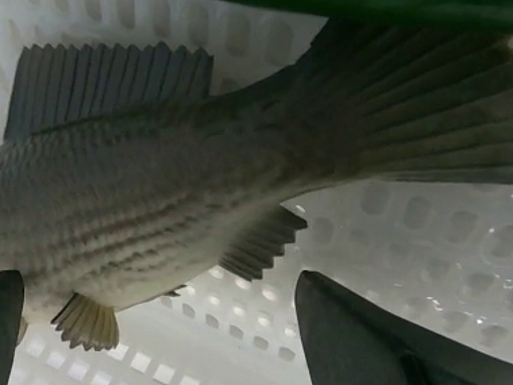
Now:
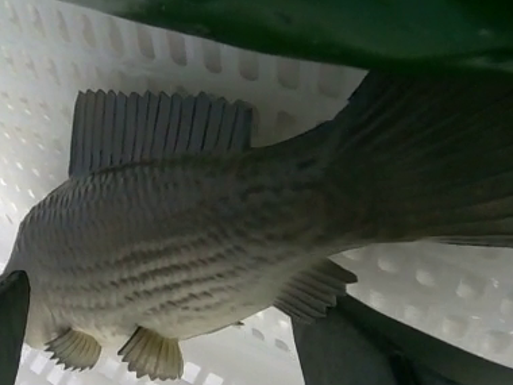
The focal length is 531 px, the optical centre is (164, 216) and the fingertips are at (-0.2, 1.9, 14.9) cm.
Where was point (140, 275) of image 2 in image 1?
[82, 235]
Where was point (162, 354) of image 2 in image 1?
[98, 323]
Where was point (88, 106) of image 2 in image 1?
[33, 61]
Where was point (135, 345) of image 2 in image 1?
[71, 312]
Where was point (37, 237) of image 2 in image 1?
out of view
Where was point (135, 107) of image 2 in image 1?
[87, 60]
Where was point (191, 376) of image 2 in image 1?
[119, 354]
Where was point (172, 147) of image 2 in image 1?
[124, 100]
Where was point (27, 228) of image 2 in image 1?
out of view
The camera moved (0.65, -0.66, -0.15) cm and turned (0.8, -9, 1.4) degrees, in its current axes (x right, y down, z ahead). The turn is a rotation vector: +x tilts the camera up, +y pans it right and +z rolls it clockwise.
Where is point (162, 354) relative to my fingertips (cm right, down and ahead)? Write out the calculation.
In image 1: (98, 323)
Lens distortion: small
Without the rotation = (98, 323) rotated by (-0.8, 9, -1.4) degrees = (184, 331)
Shift in y = 331 - 354 = -23 px
Pixels from centre = 331 - 216 = 115 px
Depth = (focal length · move down - pixels from centre · move ahead) / shift = (531 · (-0.66) - 115 · (-0.15)) / (-23) = (-350.46 - (-17.25)) / (-23) = -333.21 / (-23) = 14.5 cm
Right of the camera = (x - centre x) · depth / focal length = (162 - 164) · 14.5 / 531 = -0.1 cm
Down from the camera = (y - centre y) · depth / focal length = (354 - 216) · 14.5 / 531 = 3.8 cm
From the fingertips = (right, down, depth) - fingertips = (-0.1, 3.8, 14.5) - (-0.2, 1.9, 14.9) = (0.1, 1.9, -0.4) cm
If I closed now, would that point be between the fingertips? yes
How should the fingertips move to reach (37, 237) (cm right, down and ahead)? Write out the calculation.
In image 1: out of view, so can't triangulate
Depth ≈ 15.3 cm
Right of the camera = (x - centre x) · depth / focal length = (37 - 164) · 15.3 / 531 = -3.7 cm
Down from the camera = (y - centre y) · depth / focal length = (237 - 216) · 15.3 / 531 = 0.6 cm
From the fingertips = (right, down, depth) - fingertips = (-3.7, 0.6, 15.3) - (-0.2, 1.9, 14.9) = (-3.5, -1.3, 0.4) cm
If I closed now, would that point be between the fingertips? maybe
